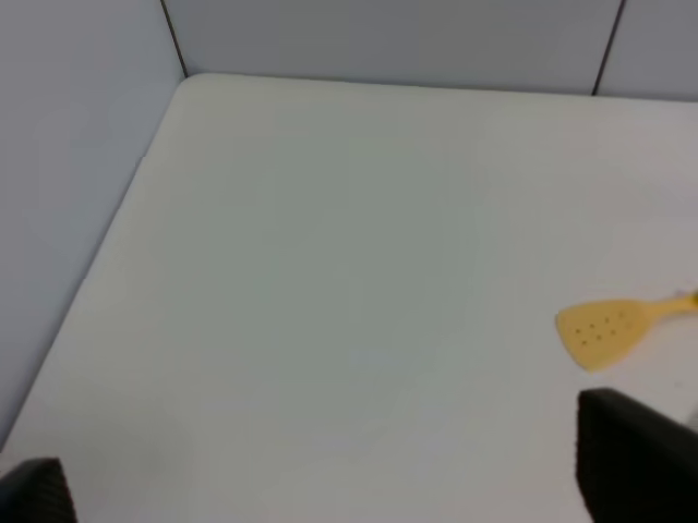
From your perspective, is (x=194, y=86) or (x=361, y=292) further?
(x=194, y=86)

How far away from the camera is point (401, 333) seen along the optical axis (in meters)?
0.482

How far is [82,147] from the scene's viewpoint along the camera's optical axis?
0.527 metres

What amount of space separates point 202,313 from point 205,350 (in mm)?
33

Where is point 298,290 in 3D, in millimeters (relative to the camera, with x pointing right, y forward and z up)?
(-38, 510, -25)

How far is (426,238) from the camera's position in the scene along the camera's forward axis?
536 millimetres

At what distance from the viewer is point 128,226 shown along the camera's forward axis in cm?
55.9

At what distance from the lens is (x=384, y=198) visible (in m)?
0.564

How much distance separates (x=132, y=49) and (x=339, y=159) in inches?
8.12

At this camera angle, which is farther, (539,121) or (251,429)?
(539,121)

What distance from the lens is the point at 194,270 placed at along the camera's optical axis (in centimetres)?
52.6

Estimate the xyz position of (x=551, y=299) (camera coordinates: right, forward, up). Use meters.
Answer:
(0.151, 0.494, -0.031)

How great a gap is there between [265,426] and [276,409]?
0.55 inches

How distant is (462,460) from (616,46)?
400 mm

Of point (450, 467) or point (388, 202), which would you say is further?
point (388, 202)

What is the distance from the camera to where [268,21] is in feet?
2.073

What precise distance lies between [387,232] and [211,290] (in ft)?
0.487

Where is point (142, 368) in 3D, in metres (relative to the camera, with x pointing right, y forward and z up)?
(-0.146, 0.474, -0.079)

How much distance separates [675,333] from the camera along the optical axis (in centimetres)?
47.2

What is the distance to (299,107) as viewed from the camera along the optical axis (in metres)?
0.642

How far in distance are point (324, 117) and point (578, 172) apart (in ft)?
0.774
